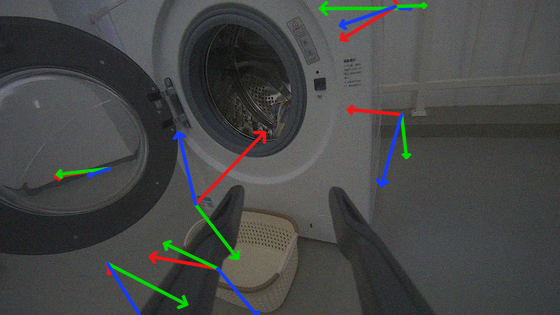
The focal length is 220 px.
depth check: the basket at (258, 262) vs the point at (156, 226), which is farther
the point at (156, 226)

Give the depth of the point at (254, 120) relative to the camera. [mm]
698 millimeters

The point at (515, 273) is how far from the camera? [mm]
444 millimeters

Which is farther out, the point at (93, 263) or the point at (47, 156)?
the point at (93, 263)

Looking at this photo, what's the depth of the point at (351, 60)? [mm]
347 millimeters

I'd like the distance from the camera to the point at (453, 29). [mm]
901 millimeters

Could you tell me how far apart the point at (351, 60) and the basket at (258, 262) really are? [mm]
562 millimeters

